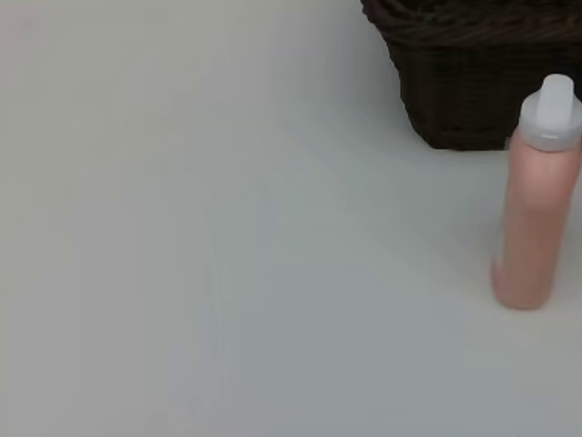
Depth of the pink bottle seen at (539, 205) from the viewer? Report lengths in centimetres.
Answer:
40.4 cm.
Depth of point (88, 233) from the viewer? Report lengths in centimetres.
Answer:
51.3 cm.
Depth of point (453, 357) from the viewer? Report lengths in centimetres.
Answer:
43.9 cm.
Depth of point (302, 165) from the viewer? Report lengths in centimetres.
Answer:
54.1 cm.
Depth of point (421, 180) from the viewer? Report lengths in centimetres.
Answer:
52.7 cm.
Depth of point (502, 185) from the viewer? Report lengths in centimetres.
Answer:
52.1 cm.
